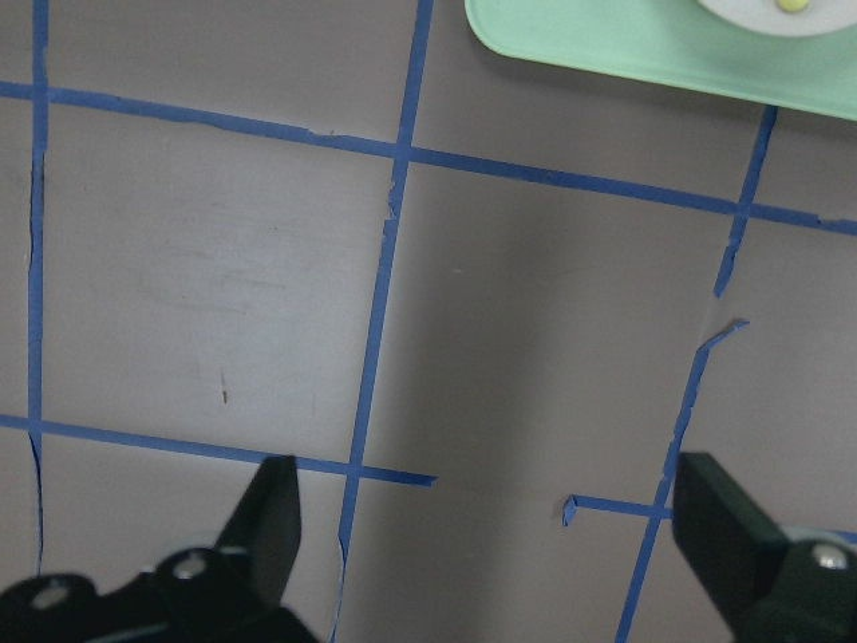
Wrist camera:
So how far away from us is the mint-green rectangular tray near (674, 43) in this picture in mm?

About 398 millimetres

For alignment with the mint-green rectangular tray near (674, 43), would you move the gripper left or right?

Right

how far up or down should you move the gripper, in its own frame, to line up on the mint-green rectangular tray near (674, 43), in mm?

161 millimetres up

